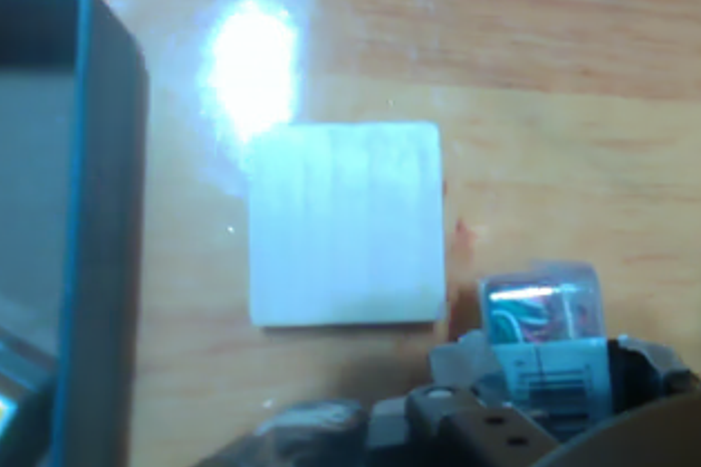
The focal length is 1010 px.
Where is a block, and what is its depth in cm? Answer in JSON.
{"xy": [347, 177], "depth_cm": 24.9}
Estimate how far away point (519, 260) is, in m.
0.301
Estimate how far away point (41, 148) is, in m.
0.290
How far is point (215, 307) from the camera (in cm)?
29.3
